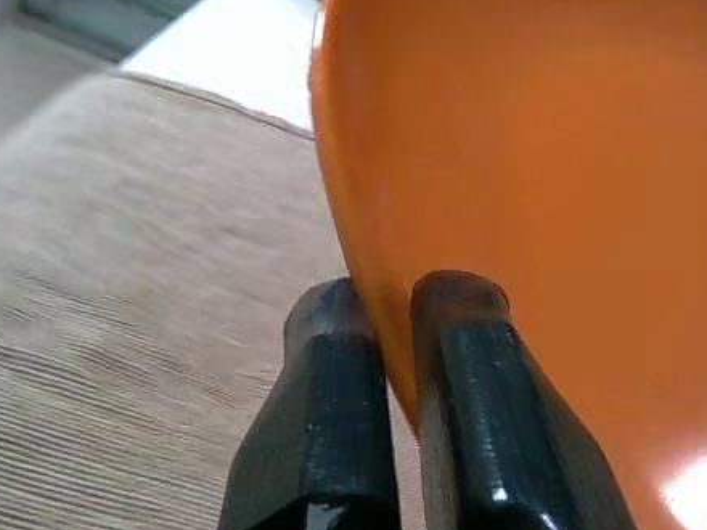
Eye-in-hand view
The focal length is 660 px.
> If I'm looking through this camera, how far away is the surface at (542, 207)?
14.5 centimeters, roughly.
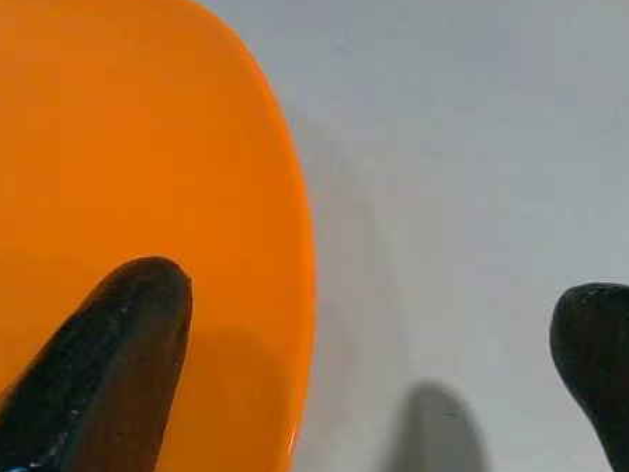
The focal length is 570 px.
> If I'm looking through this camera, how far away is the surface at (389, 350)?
12.4 centimeters, roughly.
